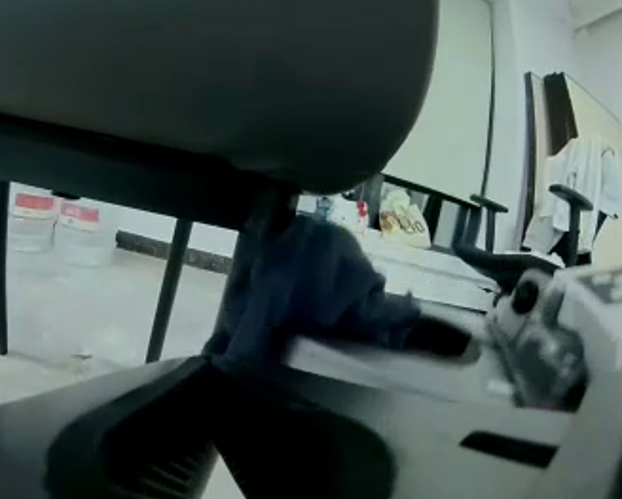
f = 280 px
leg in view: Yep.
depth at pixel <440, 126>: 2014 mm.
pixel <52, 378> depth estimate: 363 mm.
